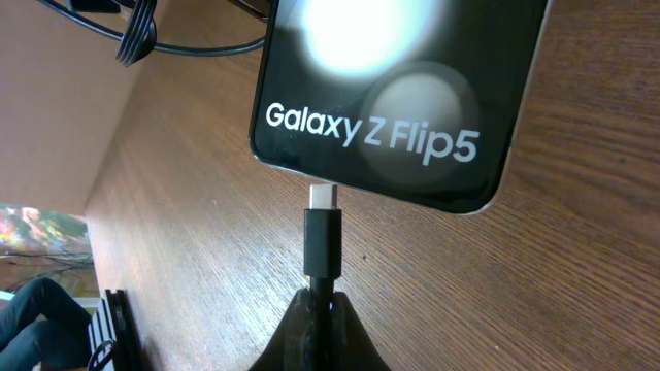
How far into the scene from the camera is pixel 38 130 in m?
0.594

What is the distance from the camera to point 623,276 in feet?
0.392

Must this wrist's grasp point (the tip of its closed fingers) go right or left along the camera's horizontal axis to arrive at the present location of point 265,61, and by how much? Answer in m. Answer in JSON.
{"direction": "left", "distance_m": 0.017}

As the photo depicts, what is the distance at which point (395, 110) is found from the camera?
3.02 inches

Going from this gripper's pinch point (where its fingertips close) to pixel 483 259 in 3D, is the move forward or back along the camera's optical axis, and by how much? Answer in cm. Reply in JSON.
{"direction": "forward", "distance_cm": 5.7}

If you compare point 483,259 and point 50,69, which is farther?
point 50,69

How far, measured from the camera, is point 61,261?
187.5cm

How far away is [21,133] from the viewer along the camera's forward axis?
0.582 metres

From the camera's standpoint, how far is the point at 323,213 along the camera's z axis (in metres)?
0.092

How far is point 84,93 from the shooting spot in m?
0.612

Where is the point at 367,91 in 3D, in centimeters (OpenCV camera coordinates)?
(1.0, -2.2, 8.0)

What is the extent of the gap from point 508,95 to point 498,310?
0.112 m

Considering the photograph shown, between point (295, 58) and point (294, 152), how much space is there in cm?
2.5

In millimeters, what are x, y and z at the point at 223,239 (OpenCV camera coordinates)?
(-94, 50, 302)

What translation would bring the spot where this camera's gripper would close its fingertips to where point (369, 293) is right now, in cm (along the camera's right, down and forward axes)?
(2.4, 2.6, 9.3)

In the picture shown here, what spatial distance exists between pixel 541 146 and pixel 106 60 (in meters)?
0.715

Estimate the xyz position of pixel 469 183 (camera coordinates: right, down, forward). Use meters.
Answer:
(0.029, 0.000, 0.069)

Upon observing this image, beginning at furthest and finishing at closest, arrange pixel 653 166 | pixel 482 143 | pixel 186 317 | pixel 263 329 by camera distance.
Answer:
pixel 186 317
pixel 263 329
pixel 653 166
pixel 482 143

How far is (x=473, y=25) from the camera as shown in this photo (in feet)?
0.227

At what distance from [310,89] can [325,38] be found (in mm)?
13

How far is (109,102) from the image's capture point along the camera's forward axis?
63.9cm

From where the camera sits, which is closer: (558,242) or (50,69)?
(558,242)

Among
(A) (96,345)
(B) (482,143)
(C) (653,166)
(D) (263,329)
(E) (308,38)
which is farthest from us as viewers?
(A) (96,345)

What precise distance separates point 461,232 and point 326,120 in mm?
108

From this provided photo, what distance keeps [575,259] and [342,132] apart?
112 millimetres

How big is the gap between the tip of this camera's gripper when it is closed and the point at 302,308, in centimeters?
1.7

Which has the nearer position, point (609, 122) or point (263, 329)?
point (609, 122)
